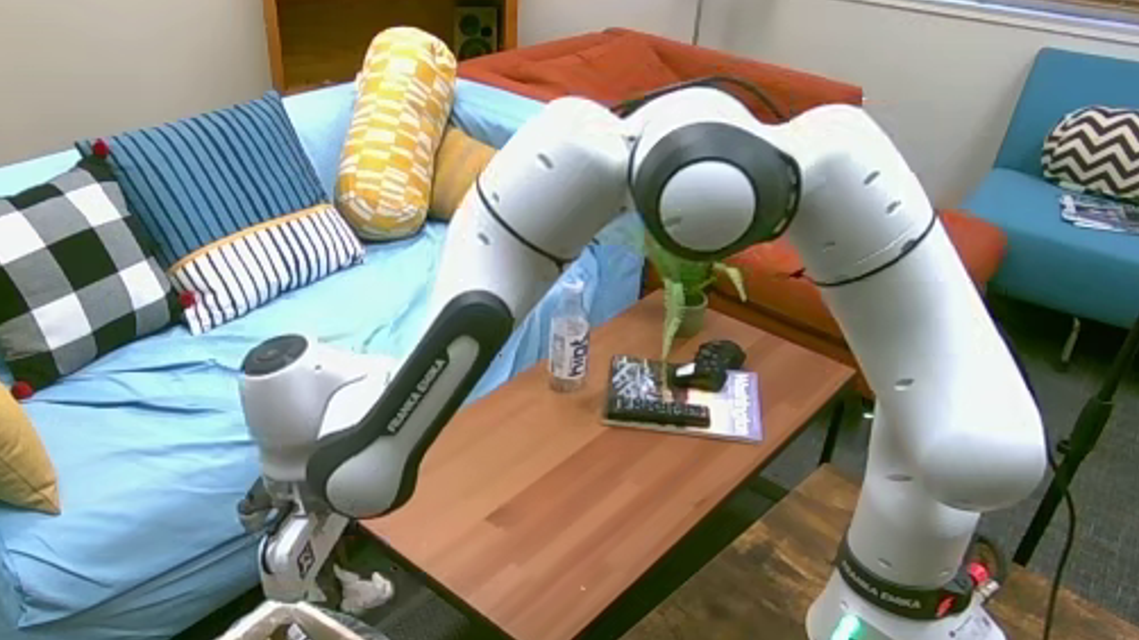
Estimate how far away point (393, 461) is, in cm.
80.1
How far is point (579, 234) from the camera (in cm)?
76.4
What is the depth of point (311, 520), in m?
0.943
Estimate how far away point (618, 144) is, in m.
0.729
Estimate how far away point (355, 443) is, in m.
0.796
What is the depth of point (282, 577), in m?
0.911
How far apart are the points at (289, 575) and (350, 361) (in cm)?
22.5
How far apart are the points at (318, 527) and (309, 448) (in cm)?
11.6
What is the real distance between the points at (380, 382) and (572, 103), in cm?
31.6
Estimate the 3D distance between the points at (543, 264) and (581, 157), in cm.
9.6
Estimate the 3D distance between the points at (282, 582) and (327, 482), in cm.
16.4
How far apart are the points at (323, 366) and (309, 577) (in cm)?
23.8
